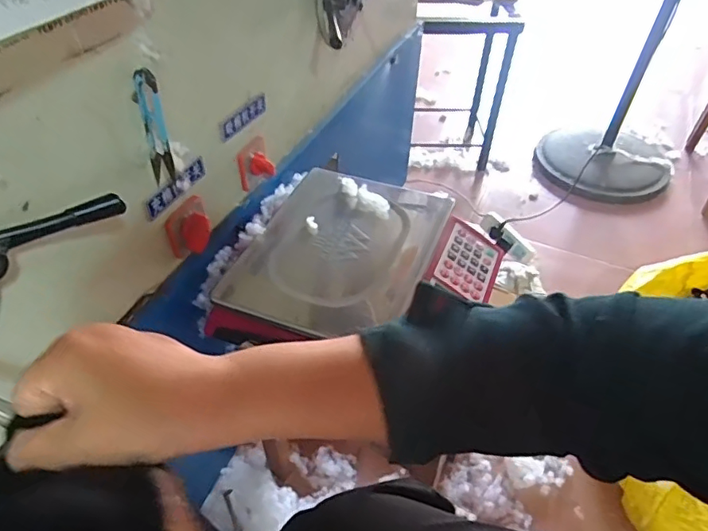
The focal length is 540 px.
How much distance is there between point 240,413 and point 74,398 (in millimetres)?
79

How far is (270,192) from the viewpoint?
0.806 metres

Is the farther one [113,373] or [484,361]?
[484,361]

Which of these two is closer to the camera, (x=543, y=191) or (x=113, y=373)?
(x=113, y=373)

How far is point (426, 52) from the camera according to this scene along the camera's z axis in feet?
6.806

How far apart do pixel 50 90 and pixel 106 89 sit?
6.0 centimetres

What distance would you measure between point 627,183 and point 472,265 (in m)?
1.174

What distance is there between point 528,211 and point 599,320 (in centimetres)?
139.9

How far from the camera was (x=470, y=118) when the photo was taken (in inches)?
71.06

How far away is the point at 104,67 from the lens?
47.5 cm

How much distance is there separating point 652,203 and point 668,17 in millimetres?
522

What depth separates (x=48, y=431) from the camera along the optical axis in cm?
25.5

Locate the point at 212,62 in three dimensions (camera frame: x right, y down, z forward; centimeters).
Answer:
(-17.9, -25.7, 67.9)

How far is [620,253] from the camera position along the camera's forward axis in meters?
1.609

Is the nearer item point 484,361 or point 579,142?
point 484,361

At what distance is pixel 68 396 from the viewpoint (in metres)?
0.259

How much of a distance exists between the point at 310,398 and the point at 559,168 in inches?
64.26

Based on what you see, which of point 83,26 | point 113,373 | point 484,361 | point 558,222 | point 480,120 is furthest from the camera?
point 480,120

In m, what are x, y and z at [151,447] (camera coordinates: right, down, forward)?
(-0.096, 0.087, 0.255)

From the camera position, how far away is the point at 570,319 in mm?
302

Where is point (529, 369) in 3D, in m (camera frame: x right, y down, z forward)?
(0.094, 0.056, 0.288)

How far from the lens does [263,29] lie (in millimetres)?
746

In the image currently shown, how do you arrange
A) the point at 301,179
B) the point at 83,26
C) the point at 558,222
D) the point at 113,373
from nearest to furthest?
the point at 113,373 < the point at 83,26 < the point at 301,179 < the point at 558,222
